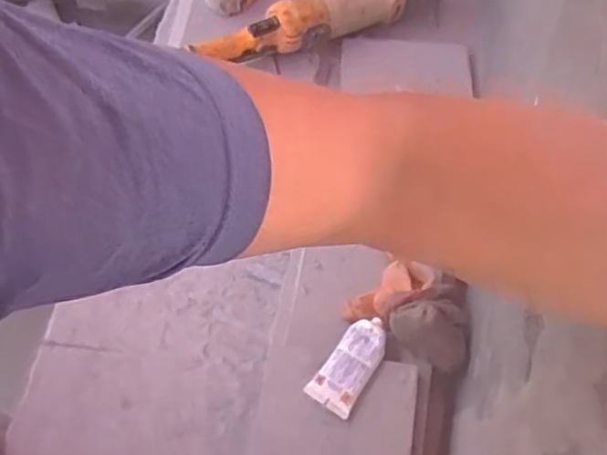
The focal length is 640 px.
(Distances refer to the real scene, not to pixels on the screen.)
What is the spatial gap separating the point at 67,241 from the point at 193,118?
0.174ft

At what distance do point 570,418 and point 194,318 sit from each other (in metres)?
0.478

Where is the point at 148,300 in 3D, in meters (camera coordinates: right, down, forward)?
(-0.177, 0.084, 0.735)

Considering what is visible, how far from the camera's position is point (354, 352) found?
601mm

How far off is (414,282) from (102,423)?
359 millimetres

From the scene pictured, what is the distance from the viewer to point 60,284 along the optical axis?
0.681 feet

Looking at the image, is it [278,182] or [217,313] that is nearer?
[278,182]

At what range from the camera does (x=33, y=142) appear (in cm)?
17.3

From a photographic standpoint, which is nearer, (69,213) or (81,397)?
(69,213)

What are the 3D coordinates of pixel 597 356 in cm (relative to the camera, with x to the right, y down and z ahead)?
(13.8, 6.1, 29.9)

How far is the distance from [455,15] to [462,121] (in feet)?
2.358

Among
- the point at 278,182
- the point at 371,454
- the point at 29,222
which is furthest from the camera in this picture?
the point at 371,454

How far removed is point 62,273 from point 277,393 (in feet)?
1.382

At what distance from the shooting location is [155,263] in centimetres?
20.5

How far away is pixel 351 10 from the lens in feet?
2.661

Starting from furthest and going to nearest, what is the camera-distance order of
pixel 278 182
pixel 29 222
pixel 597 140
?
pixel 597 140, pixel 278 182, pixel 29 222

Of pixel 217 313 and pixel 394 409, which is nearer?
pixel 394 409

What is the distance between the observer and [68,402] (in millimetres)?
686

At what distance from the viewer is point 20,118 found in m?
0.171

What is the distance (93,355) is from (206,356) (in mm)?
125

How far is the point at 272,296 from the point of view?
73.4cm

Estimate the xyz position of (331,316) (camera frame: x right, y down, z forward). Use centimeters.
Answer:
(2.8, 8.9, 64.0)

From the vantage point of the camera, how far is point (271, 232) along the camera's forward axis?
0.732 feet
